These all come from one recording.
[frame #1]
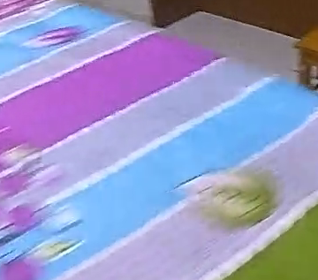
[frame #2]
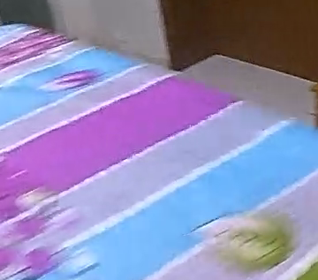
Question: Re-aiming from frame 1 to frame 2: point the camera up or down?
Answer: up

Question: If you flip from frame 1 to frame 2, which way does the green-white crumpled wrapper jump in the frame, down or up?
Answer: down

